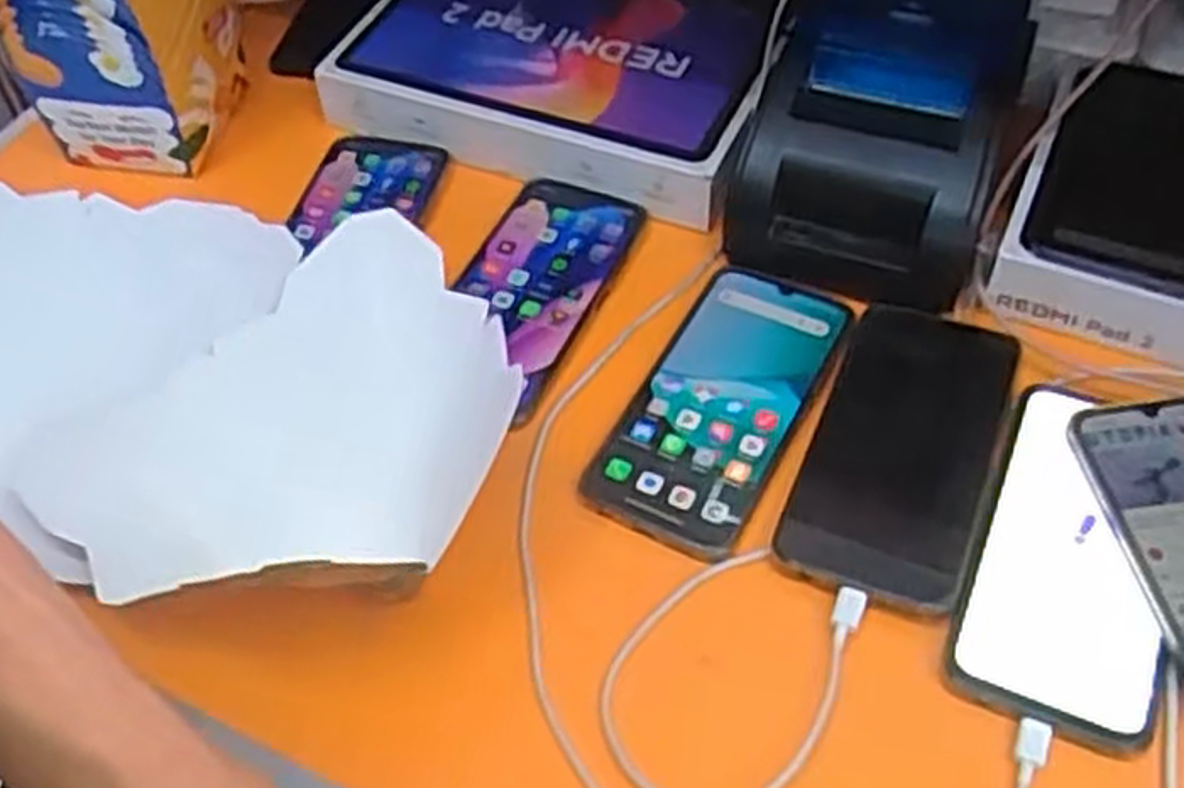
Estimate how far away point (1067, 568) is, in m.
0.499
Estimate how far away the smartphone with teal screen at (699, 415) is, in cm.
58.9
